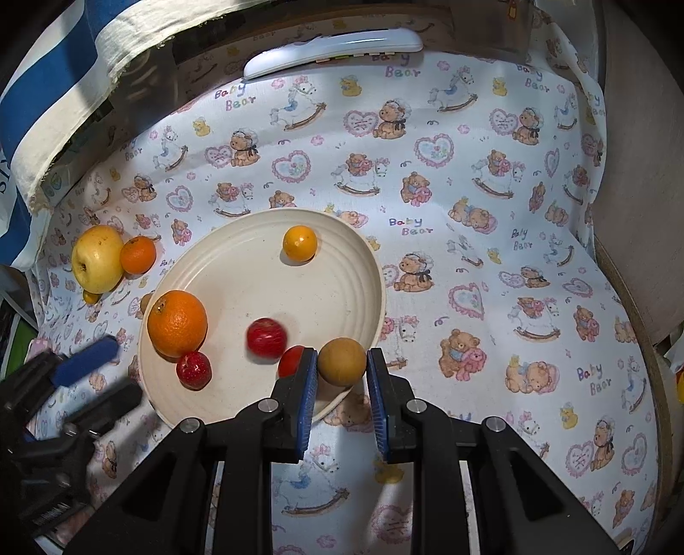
The spot at pixel (x=335, y=369) appears at a camera distance of 11 cm.
The distance separating the spot at pixel (x=296, y=380) and the spot at pixel (x=402, y=276) is roughly 12 cm.
The depth of the spot at pixel (x=447, y=230) is 21 cm.
